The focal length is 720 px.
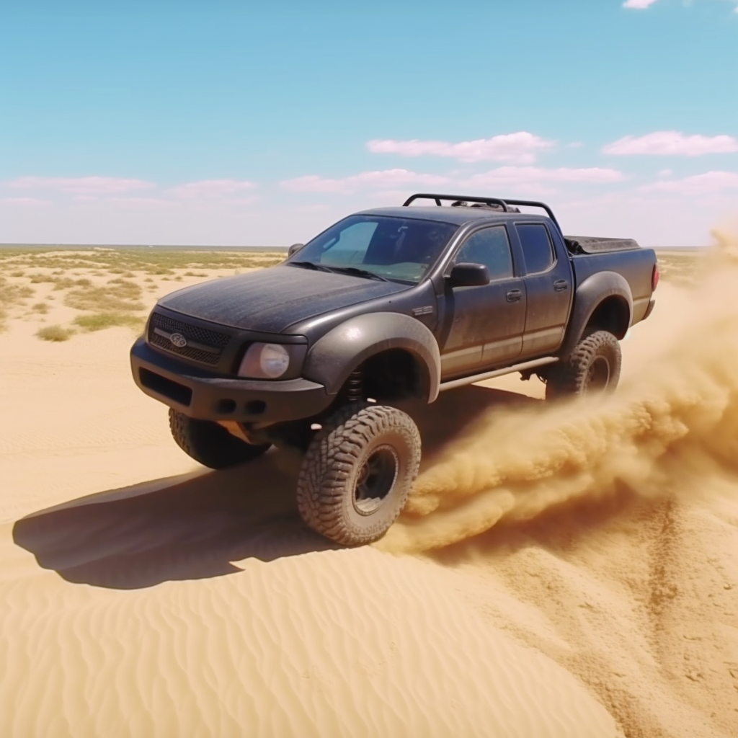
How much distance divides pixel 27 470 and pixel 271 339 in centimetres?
419

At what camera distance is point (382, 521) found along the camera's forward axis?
4734 millimetres

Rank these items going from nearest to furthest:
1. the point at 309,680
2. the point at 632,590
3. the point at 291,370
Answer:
the point at 309,680, the point at 291,370, the point at 632,590

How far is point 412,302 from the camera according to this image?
188 inches

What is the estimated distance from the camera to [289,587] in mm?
4156

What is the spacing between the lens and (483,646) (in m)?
4.08

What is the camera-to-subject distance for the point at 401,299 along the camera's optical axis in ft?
15.4

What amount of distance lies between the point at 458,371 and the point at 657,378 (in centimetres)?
245

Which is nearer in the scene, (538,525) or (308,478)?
(308,478)

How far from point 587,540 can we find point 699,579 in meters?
0.88

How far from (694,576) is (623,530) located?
32.2 inches

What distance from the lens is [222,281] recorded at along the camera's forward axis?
5.16 meters

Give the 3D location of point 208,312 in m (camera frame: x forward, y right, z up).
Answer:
(4.48, -1.00, 0.35)

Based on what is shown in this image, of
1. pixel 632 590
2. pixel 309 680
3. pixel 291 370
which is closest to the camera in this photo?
pixel 309 680

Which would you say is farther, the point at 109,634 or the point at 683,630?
the point at 683,630

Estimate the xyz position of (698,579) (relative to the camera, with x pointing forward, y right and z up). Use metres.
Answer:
(4.99, 2.29, -1.46)

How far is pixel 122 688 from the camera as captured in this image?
3357mm

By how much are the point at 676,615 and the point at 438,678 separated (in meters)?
1.92

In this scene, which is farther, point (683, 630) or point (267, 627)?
point (683, 630)

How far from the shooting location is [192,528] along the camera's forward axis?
5039 millimetres

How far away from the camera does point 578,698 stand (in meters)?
3.92

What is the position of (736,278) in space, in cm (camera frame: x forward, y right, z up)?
(865, 442, 109)

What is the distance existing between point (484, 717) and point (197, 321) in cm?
274
